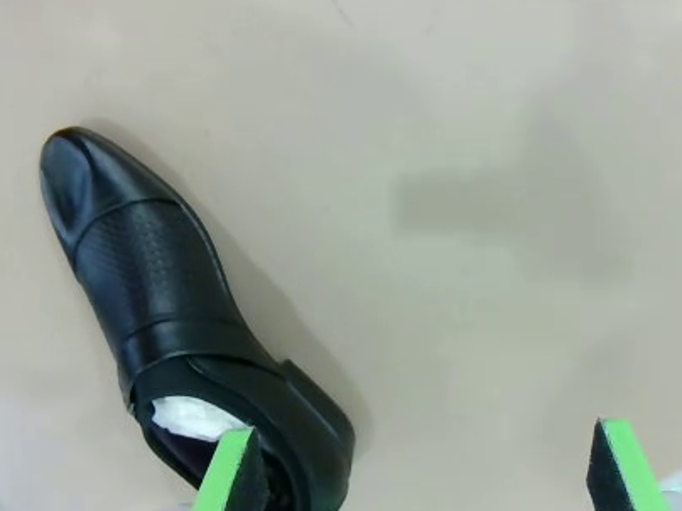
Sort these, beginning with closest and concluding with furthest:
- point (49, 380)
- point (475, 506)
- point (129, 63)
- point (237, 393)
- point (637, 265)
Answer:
point (237, 393) < point (637, 265) < point (129, 63) < point (475, 506) < point (49, 380)

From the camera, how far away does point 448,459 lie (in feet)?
1.214

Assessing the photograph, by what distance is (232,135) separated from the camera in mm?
348

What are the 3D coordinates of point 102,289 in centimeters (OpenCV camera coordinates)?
(-13.4, 1.8, 32.4)

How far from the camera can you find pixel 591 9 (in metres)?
0.290

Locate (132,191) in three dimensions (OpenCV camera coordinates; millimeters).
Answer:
(-118, -36, 332)

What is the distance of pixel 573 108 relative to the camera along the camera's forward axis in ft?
1.001

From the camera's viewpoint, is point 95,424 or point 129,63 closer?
point 129,63

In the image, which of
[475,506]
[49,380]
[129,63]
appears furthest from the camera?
[49,380]

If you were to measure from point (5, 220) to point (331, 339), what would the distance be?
25.1 cm

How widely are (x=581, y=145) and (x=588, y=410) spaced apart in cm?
16.0

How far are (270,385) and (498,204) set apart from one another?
0.156 m

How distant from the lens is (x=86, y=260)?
13.15 inches

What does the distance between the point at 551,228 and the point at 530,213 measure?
0.014 m

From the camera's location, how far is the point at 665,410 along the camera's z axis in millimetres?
333

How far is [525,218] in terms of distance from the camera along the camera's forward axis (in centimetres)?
32.5

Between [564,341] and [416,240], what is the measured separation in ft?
0.346

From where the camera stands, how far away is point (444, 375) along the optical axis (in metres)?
0.357

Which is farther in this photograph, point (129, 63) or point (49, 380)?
point (49, 380)

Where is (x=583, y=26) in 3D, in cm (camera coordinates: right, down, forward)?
(12.6, -12.4, 29.3)

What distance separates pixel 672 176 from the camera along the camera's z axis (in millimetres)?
301

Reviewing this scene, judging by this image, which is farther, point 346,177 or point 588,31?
point 346,177

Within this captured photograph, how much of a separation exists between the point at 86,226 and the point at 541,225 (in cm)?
25.6
